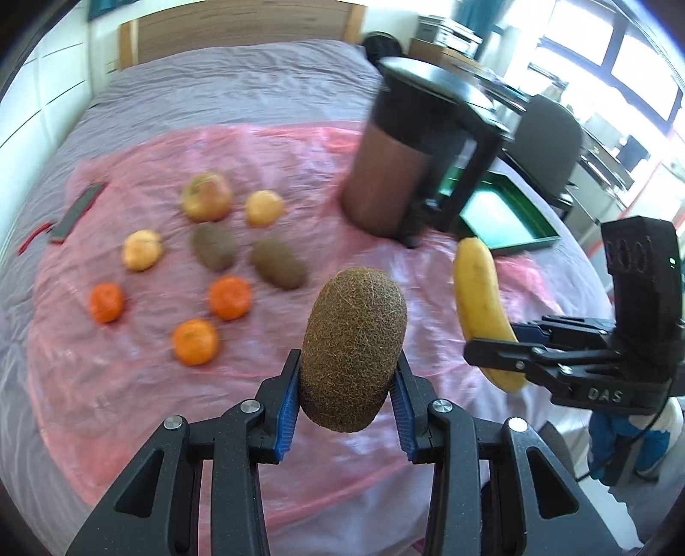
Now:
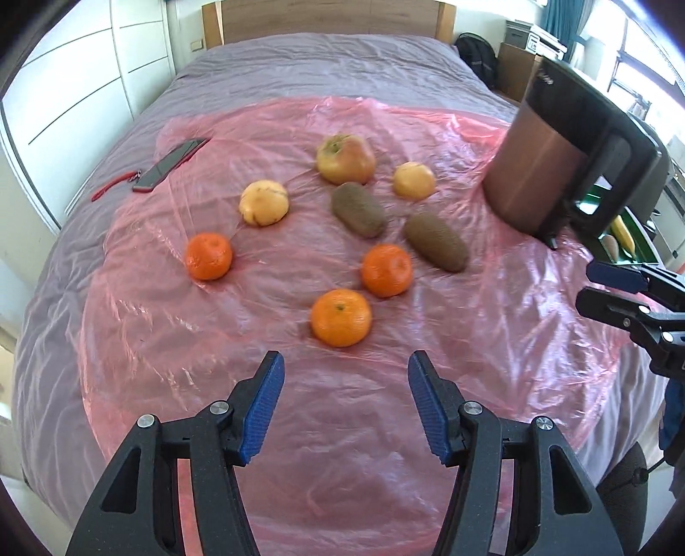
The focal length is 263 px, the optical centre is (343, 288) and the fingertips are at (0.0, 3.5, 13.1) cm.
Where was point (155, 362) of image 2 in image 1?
[82, 392]
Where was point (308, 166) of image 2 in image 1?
[179, 207]
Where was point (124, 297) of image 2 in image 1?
[53, 343]
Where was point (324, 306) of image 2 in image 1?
[180, 335]
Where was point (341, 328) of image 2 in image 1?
[192, 351]
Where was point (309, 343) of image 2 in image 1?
[175, 364]
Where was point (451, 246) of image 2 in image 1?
[285, 268]
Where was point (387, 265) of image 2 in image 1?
[224, 296]
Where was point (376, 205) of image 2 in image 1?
[227, 239]
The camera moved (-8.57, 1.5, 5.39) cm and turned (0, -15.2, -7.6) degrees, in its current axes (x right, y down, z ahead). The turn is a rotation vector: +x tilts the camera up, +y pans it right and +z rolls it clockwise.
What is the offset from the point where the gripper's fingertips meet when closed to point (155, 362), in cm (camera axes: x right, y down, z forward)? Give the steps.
Match in image 1: (82, 392)
Lens distortion: too large to triangulate
Depth ≈ 17.5 cm
Right of the camera ≈ -15.9 cm
Down from the camera ≈ 6.2 cm
Offset = (right, down, depth) - fingertips = (-15.9, 6.2, 17.5) - (0.0, 3.5, 13.1) = (-15.9, 2.7, 4.4) cm
Between the fingers? no
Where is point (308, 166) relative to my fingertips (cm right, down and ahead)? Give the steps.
Match in image 1: (179, 207)
Lens distortion: too large to triangulate
Depth ≈ 31.0 cm
Right of the camera ≈ -4.5 cm
Down from the camera ≈ -15.8 cm
Offset = (right, down, depth) - fingertips = (-4.5, -15.8, 31.0) - (0.0, 3.5, 13.1) = (-4.5, -19.3, 17.9) cm
Between the fingers? no
